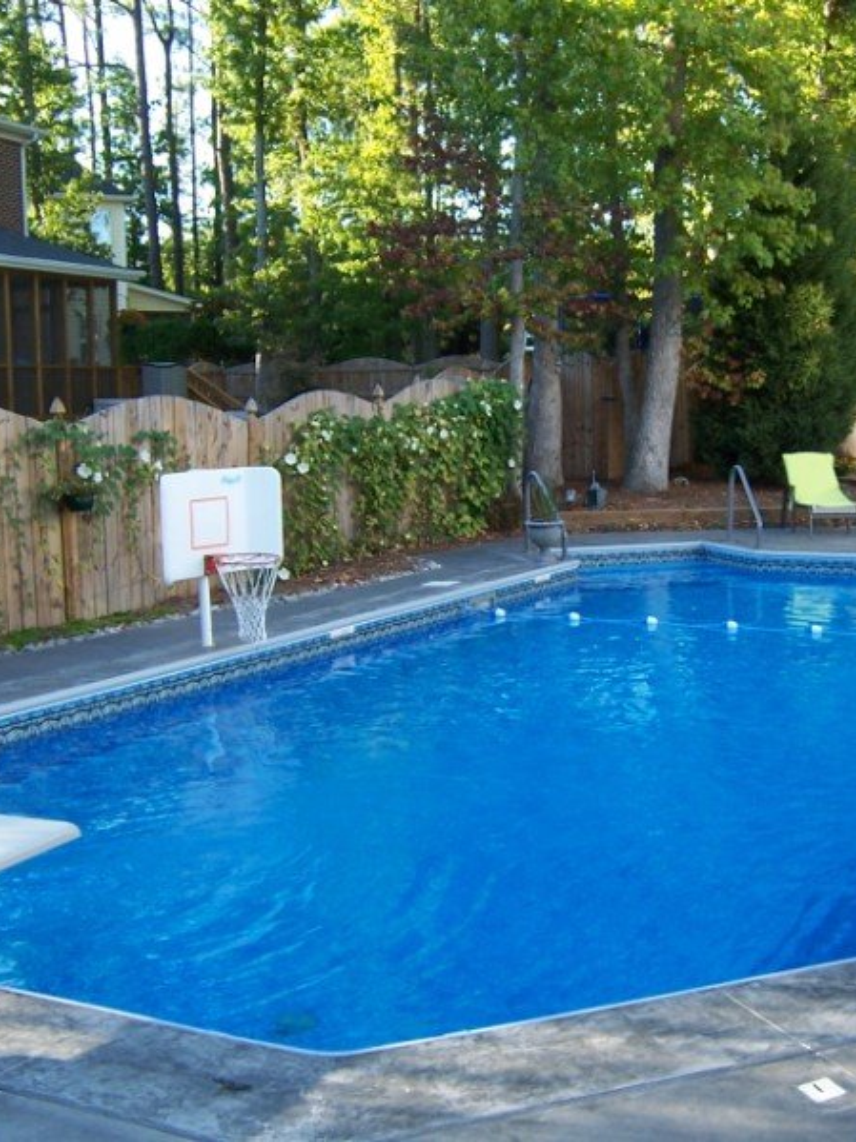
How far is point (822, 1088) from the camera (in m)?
3.43
